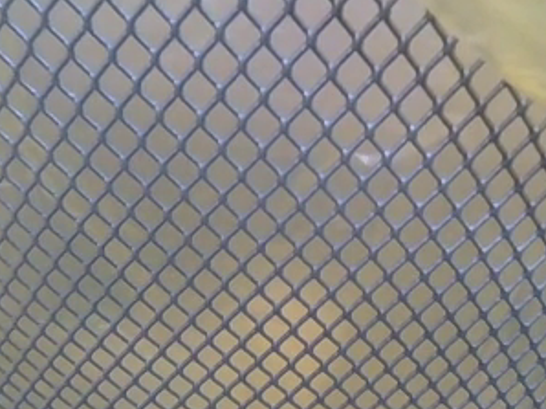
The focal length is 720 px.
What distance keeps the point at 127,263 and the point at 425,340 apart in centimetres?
3.9

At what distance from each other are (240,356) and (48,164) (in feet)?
0.112

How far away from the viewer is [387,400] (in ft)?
0.316

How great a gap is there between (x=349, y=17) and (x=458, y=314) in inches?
1.57

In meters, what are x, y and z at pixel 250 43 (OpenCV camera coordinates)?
(-0.002, -0.016, 0.074)

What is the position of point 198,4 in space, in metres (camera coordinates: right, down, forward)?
(-0.007, -0.020, 0.073)

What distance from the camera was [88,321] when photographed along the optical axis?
96 mm

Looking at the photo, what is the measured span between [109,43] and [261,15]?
1.6cm

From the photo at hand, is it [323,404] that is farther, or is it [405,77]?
[323,404]

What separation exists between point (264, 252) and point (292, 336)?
1.3cm

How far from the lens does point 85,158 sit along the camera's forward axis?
84 mm

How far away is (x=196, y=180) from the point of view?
82mm

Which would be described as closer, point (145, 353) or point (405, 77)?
point (405, 77)

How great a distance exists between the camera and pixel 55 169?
0.086 m

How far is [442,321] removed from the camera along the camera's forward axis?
0.294 ft

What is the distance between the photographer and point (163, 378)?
9.8 cm

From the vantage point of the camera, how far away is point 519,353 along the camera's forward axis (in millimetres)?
93

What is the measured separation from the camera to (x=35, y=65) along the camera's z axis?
80 mm

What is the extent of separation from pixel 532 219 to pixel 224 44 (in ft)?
0.132

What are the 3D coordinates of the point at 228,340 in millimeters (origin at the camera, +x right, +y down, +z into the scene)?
(-6, 18, 93)
